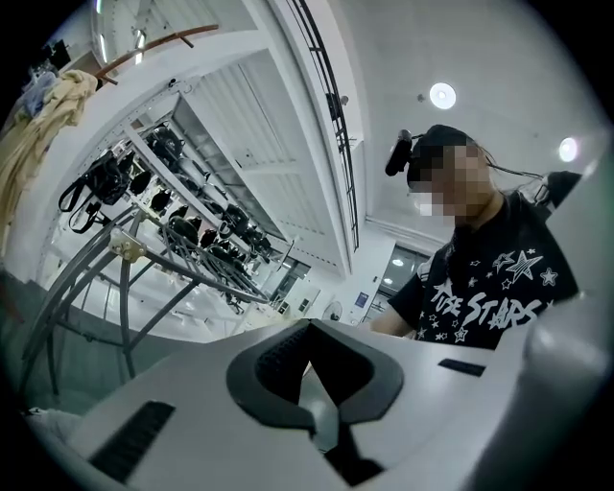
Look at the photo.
Which one's nearer, the spot at pixel x=426, y=224 or the spot at pixel x=327, y=203? spot at pixel x=327, y=203
Depth-wise, which is further back, the spot at pixel x=374, y=191 or the spot at pixel x=226, y=175? spot at pixel x=374, y=191
Need the camera-distance difference: the spot at pixel x=354, y=297 minus the spot at pixel x=213, y=324. (in metres) Number only. 2.68
please estimate depth for the spot at pixel x=346, y=239
(in metres) Number only. 3.30
